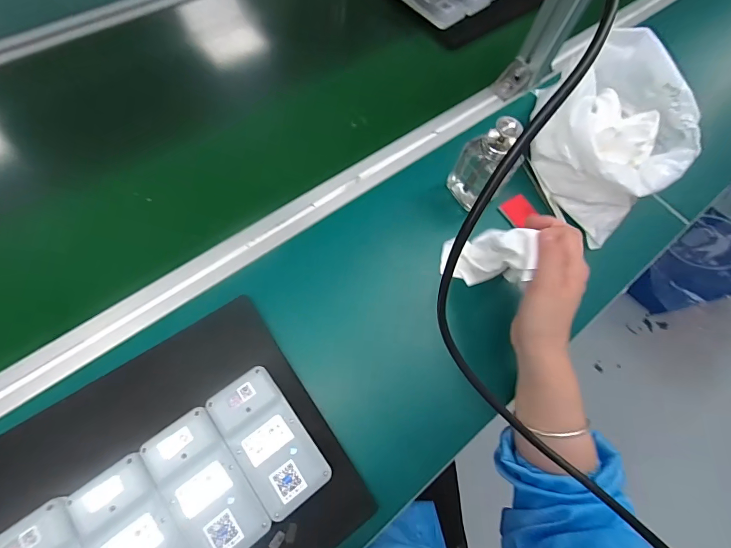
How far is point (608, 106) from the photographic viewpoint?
437 millimetres

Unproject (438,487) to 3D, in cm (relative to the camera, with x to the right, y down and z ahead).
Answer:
(11.7, 34.2, 59.0)

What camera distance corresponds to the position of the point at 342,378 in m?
0.38

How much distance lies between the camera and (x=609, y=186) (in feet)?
1.37

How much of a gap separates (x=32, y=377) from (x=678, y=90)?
746 millimetres

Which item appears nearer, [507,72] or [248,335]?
[248,335]

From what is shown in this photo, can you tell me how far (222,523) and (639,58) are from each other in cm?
63.6

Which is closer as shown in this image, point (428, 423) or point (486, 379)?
point (428, 423)

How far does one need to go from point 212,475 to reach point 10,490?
16.9 centimetres

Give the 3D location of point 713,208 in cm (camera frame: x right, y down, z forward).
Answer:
(79.0, -15.0, 83.7)

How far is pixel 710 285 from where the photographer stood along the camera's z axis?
94.8 cm

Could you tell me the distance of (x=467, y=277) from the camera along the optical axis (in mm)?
439

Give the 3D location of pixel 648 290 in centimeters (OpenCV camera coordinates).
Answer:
(84.1, 4.8, 109.6)

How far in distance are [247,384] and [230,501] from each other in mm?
96

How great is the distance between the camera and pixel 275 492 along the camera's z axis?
0.32 metres

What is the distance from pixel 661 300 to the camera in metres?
1.06

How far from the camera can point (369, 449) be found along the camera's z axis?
362 millimetres

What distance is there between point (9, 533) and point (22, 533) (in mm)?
12

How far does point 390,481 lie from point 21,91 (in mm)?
729

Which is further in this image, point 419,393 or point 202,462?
point 419,393

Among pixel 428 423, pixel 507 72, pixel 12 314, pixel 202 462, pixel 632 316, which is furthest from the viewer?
pixel 632 316

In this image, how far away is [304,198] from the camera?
466mm

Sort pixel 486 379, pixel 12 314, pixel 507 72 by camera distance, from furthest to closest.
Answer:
pixel 12 314
pixel 507 72
pixel 486 379
